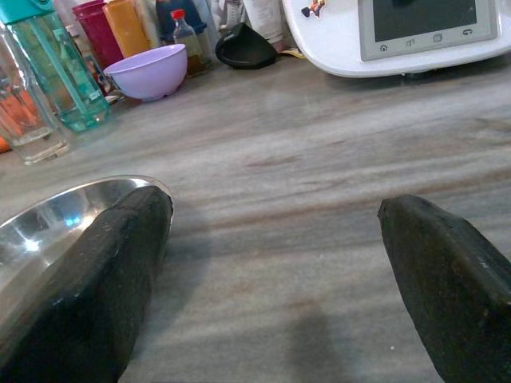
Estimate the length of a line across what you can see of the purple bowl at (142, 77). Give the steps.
Physical size ≈ 11.3 cm
Edges: (118, 86), (187, 63)
Size in pixels = sqrt((187 - 118)^2 + (86 - 63)^2) = 73 px
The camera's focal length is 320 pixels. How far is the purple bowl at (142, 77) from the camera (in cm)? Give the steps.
Distance = focal length * physical size / size in pixels = 320 * 11.3 / 73 = 49.5 cm
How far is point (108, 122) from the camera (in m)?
0.499
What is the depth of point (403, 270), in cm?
8.7
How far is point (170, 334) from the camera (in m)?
0.152
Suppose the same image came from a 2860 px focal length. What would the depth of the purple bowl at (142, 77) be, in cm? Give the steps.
Distance = focal length * physical size / size in pixels = 2860 * 11.3 / 73 = 442.7 cm
